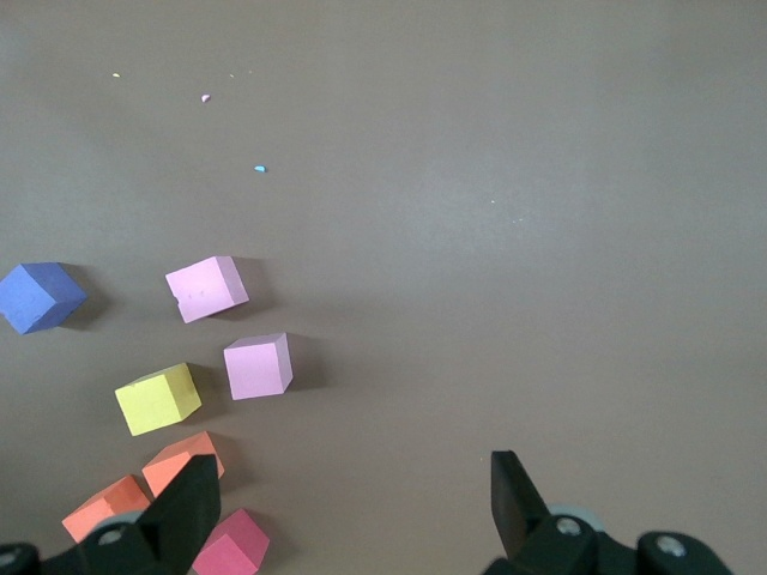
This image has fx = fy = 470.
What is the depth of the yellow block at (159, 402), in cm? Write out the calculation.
Physical size ~ 6.2 cm
Endpoints: (149, 374), (168, 424)
Size in pixels = sqrt((168 - 149)**2 + (424 - 374)**2) = 53 px
Distance from the camera = focal length * physical size / size in pixels = 470 * 6.2 / 53 = 55.0 cm
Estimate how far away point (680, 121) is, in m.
0.557
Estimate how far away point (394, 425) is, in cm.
59.2
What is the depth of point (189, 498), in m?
0.126
